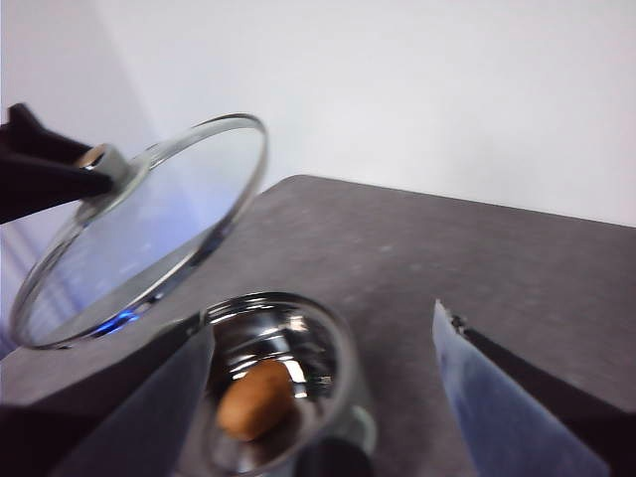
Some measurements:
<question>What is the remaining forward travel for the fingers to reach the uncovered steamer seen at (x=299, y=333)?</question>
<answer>Roughly 32.7 cm</answer>
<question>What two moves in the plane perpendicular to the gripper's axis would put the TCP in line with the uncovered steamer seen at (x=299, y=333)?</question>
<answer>3.0 cm to the left / 21.9 cm down</answer>
